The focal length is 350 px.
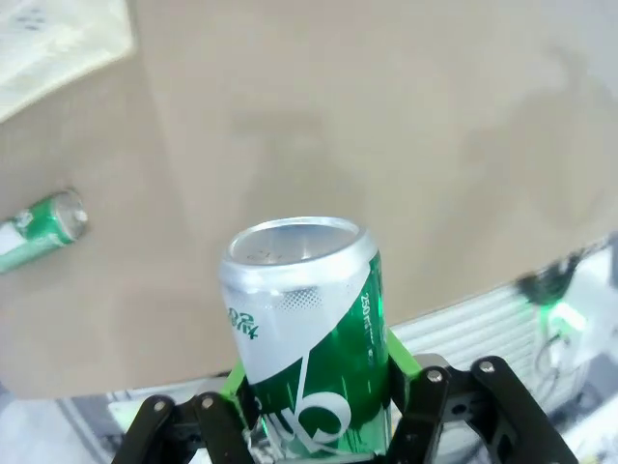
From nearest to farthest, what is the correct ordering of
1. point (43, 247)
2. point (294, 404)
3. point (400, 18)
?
point (294, 404) → point (43, 247) → point (400, 18)

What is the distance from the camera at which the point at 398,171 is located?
13.53 inches

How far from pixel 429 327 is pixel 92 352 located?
51.0 centimetres

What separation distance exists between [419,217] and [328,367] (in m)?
0.290

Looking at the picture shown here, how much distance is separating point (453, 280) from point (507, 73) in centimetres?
25.4

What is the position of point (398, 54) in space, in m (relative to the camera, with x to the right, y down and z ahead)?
(0.089, -0.184, 0.312)

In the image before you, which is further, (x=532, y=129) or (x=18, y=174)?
(x=532, y=129)

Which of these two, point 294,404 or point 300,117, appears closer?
point 294,404

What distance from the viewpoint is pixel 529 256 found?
396 millimetres

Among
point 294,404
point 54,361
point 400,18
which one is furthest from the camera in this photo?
point 54,361

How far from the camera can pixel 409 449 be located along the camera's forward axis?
0.256 feet

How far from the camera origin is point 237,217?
1.091 feet

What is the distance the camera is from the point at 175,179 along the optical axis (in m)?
0.315

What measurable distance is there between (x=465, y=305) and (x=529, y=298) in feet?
0.479

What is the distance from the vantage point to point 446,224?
36.6 cm

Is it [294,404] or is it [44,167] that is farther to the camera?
[44,167]

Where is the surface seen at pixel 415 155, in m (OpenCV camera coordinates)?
(0.108, -0.084, 0.341)

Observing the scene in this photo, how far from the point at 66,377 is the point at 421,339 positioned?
550mm

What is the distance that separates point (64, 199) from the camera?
0.280m

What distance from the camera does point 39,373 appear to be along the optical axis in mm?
341

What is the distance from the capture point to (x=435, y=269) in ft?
1.240

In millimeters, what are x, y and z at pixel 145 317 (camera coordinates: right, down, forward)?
(-178, 86, 344)

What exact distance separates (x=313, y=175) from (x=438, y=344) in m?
0.412
